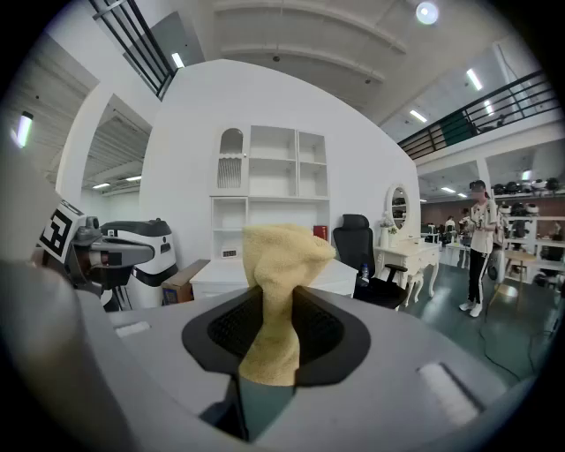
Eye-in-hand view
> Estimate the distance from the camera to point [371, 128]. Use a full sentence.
Point [371, 128] has a depth from the camera of 1.475 meters.
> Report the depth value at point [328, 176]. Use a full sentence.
Looking through the camera, point [328, 176] is about 1.122 meters away.
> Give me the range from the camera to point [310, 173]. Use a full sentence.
The image puts point [310, 173] at a depth of 1.332 meters.
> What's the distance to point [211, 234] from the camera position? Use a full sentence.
The estimated depth of point [211, 234] from the camera is 0.940 meters.
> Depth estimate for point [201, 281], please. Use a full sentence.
The z-distance from the camera to point [201, 281] is 0.615 meters.
